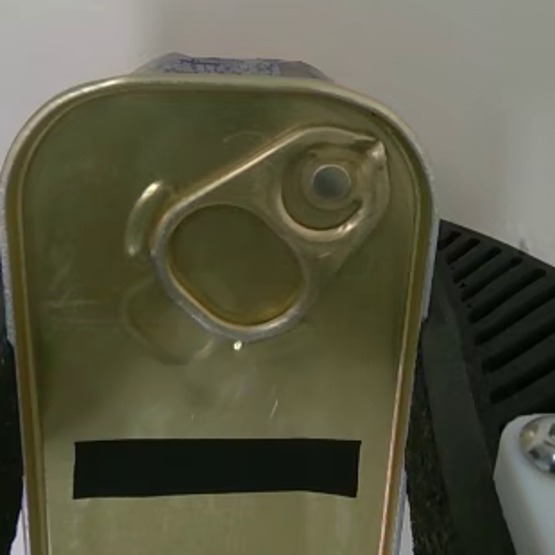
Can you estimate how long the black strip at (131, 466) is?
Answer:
3.8 centimeters
